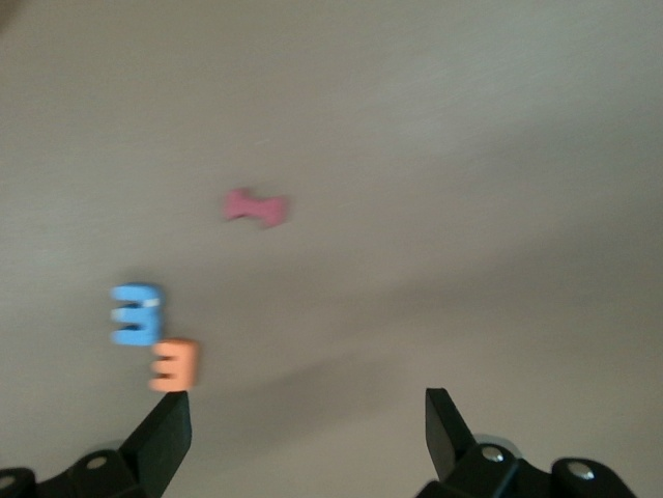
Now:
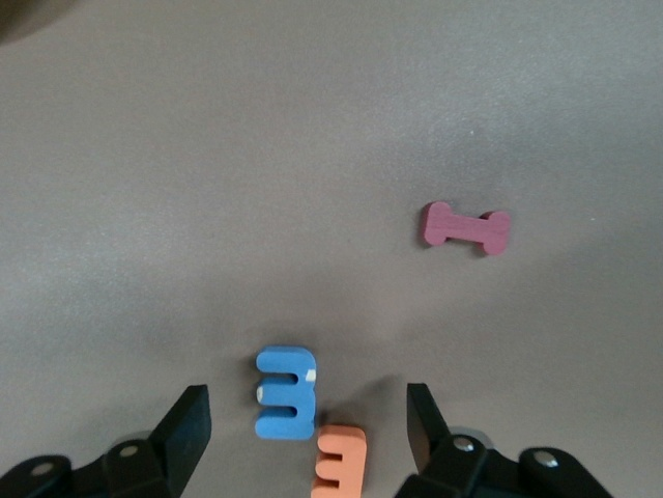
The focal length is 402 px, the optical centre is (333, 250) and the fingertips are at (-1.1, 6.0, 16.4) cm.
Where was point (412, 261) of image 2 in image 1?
[219, 230]
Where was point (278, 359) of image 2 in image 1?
[128, 292]
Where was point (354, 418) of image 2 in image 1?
[187, 334]
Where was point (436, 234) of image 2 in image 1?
[234, 212]
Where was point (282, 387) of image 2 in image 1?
[131, 310]
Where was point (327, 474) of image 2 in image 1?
[165, 370]
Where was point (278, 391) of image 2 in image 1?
[128, 313]
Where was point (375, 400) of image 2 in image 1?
[201, 322]
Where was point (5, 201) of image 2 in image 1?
out of view
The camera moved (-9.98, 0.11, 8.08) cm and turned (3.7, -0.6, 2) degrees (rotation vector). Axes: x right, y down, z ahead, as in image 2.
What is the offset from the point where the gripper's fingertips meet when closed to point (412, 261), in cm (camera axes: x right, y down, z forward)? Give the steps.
Match in image 1: (219, 230)
Lens distortion: small
With the camera's turn undone = (219, 230) rotated by (-3.7, 0.6, -2) degrees = (223, 260)
Disparity in x = 223 − 412 = -189 px
Pixels from centre = 223 − 333 = -110 px
Depth = (focal length × move right − pixels from centre × move ahead) / disparity = (402 × (-9.98) − (-110) × 8.08) / (-189) = (-4011.96 − (-888.8)) / (-189) = -3123.16 / (-189) = 16.5 cm
Right of the camera = (x − centre x) × depth / focal length = (412 − 333) × 16.5 / 402 = 3.2 cm
Down from the camera = (y − centre y) × depth / focal length = (261 − 250) × 16.5 / 402 = 0.5 cm
From the fingertips = (right, down, depth) − fingertips = (3.2, 0.5, 16.5) − (-1.1, 6.0, 16.4) = (4.3, -5.5, 0.1) cm
Is that point where the fingertips would close? no
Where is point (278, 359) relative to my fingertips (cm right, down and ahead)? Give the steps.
Match in image 1: (128, 292)
Lens distortion: small
With the camera's turn undone = (128, 292) rotated by (-3.7, 0.6, -2) degrees = (133, 325)
Disparity in x = 133 − 278 = -145 px
Pixels from centre = 133 − 333 = -200 px
Depth = (focal length × move right − pixels from centre × move ahead) / disparity = (402 × (-9.98) − (-200) × 8.08) / (-145) = (-4011.96 − (-1616)) / (-145) = -2395.96 / (-145) = 16.5 cm
Right of the camera = (x − centre x) × depth / focal length = (278 − 333) × 16.5 / 402 = -2.3 cm
Down from the camera = (y − centre y) × depth / focal length = (359 − 250) × 16.5 / 402 = 4.5 cm
From the fingertips = (right, down, depth) − fingertips = (-2.3, 4.5, 16.5) − (-1.1, 6.0, 16.4) = (-1.2, -1.5, 0.1) cm
Is that point where the fingertips would close? maybe
